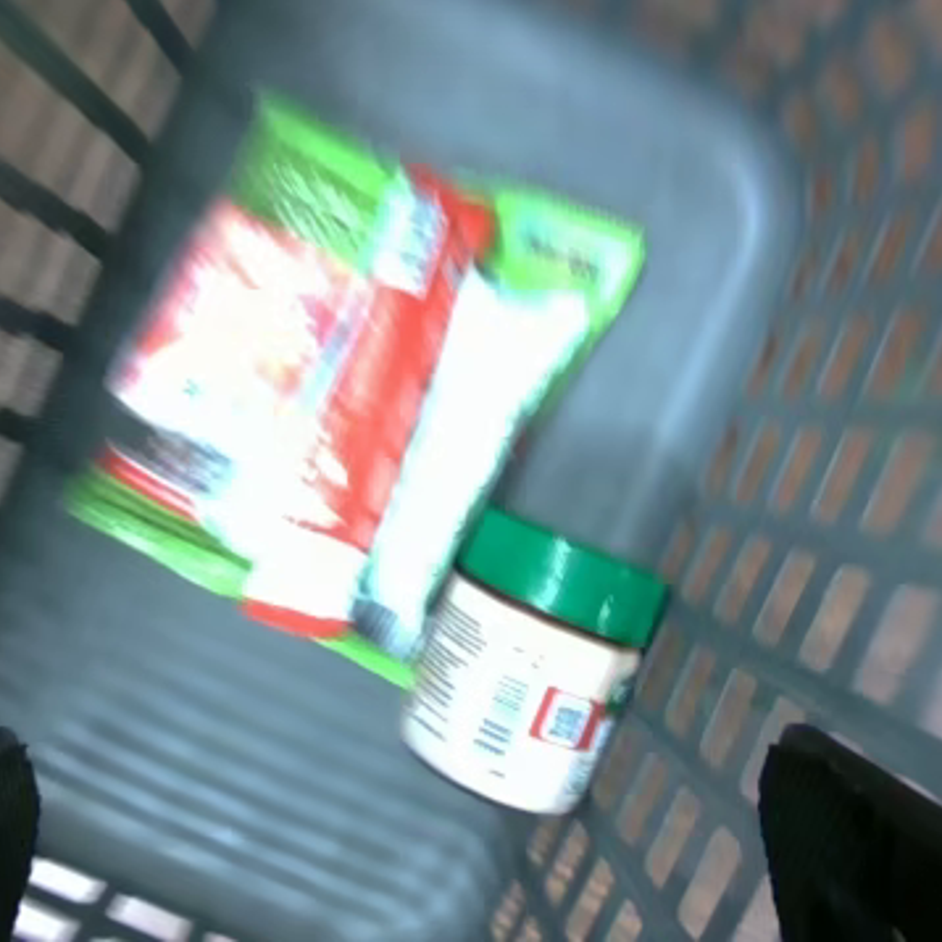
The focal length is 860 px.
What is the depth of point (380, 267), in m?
0.269
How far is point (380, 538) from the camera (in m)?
0.276
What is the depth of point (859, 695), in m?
0.176
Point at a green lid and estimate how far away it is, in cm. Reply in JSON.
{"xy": [553, 574], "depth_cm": 25.4}
